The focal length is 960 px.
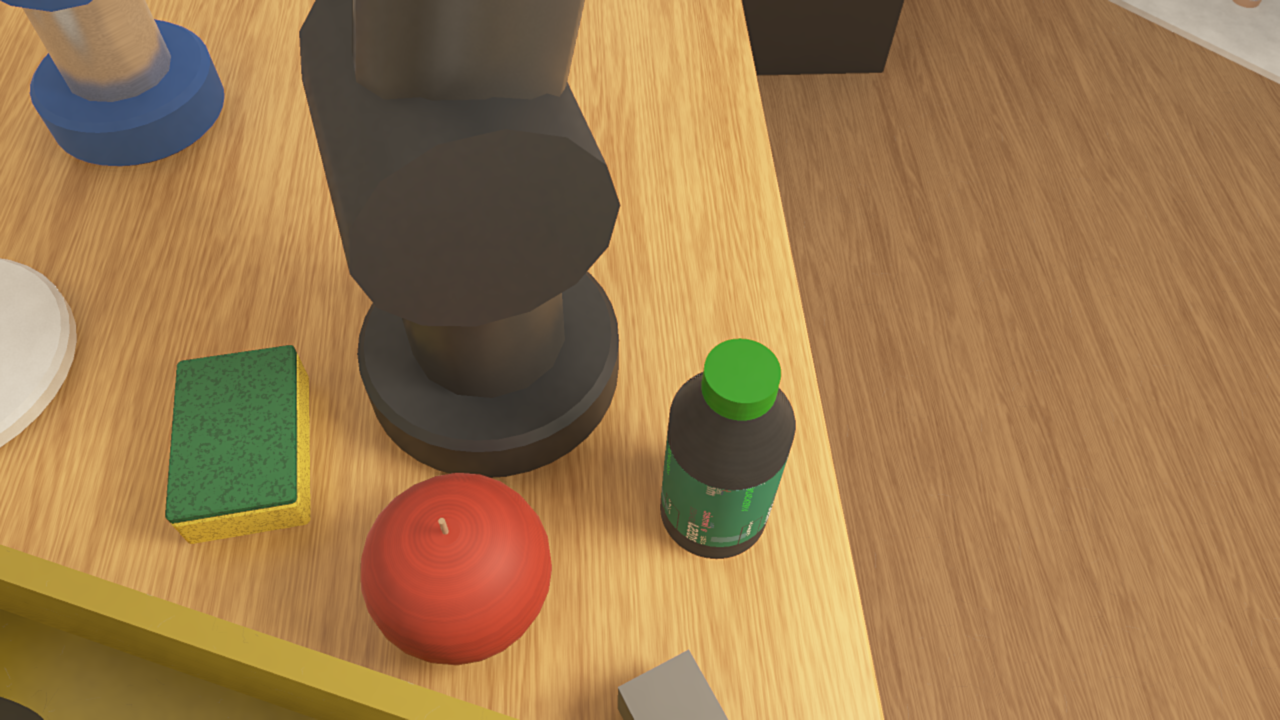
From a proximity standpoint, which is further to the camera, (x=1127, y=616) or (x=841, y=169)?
(x=841, y=169)

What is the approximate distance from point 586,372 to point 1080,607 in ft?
2.83

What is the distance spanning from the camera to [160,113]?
570 mm

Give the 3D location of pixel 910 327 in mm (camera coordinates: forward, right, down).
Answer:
(1311, 371, -45)

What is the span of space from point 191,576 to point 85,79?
31.0 centimetres

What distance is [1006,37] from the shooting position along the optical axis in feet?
5.48

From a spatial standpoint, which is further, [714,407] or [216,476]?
[216,476]

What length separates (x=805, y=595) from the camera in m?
0.45

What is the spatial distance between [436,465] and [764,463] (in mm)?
173

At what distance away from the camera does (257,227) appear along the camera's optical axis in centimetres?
56.5

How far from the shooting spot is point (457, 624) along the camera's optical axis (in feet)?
1.23

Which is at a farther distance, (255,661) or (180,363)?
(180,363)

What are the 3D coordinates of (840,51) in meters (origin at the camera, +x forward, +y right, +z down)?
(1.560, 0.327, -0.504)

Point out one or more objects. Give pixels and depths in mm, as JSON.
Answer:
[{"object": "sponge", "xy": [239, 445], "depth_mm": 450}]

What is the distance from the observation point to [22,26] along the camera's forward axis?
0.66m

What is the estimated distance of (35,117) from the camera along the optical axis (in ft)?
2.01

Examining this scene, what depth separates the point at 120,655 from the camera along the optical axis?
42.1 centimetres

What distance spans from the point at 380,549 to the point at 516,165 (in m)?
0.17
